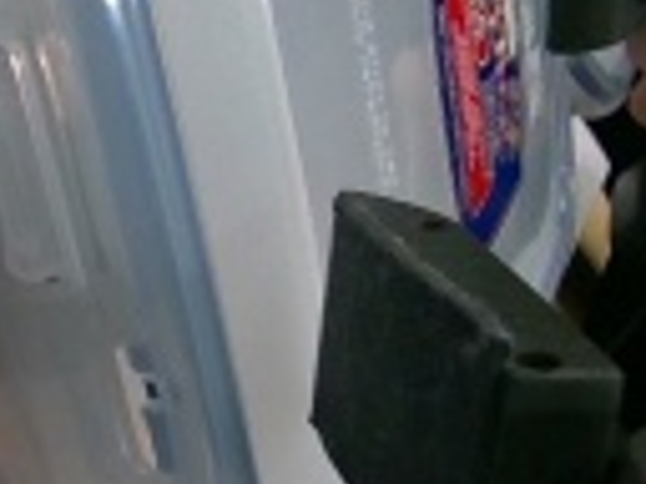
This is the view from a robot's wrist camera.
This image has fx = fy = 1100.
Please tell me the depth of pixel (x=577, y=375) as seen from the camera.
=> 8.3cm
Report the depth value at pixel (x=93, y=299).
=> 10.0cm
Guess how far pixel (x=174, y=224) is from the lens.
=> 9.8cm
Range to pixel (x=88, y=173)?
=> 9.6cm
